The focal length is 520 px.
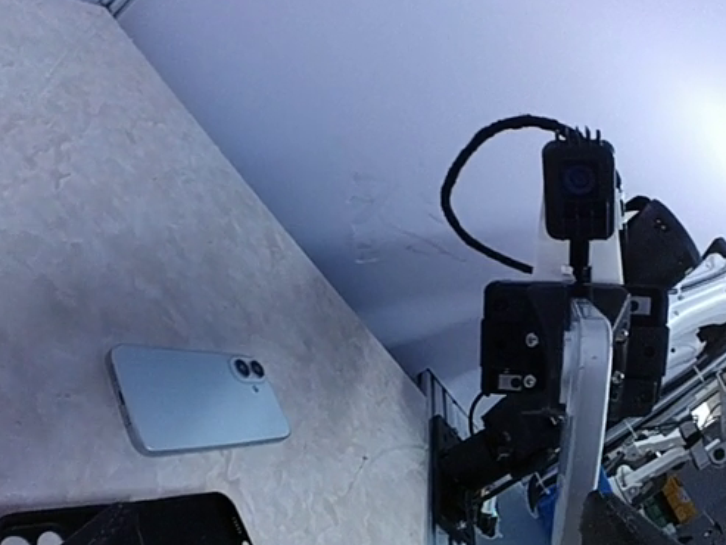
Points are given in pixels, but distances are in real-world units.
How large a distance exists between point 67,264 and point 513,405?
1.458 feet

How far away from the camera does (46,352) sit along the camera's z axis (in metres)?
0.24

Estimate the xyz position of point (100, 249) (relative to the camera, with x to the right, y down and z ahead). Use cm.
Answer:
(-18.2, -1.6, 33.0)

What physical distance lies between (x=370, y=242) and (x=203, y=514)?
1.679 feet

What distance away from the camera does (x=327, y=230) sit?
72.7cm

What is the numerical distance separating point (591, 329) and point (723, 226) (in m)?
0.72

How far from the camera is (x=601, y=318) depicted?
5.41 inches

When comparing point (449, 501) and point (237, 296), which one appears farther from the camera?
point (449, 501)

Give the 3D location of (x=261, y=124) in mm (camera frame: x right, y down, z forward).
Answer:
(-140, -205, 692)

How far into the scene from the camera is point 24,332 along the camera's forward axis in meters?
0.23

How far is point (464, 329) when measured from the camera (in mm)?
754

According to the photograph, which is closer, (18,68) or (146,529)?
(146,529)

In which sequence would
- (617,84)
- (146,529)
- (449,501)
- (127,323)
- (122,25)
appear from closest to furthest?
1. (146,529)
2. (127,323)
3. (449,501)
4. (617,84)
5. (122,25)

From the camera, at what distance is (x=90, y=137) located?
15.55 inches

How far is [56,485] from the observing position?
19.7cm

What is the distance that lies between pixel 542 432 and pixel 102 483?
43.2 centimetres

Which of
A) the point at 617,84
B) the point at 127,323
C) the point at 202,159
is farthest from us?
the point at 617,84

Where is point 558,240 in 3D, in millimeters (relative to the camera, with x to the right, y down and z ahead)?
(101, -16, 256)

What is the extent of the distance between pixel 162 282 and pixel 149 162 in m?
0.15

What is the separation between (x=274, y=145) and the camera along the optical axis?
27.52 inches

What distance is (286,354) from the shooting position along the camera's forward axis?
0.46 m

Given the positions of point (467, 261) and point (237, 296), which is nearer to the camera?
point (237, 296)

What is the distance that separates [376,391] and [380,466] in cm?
11.4
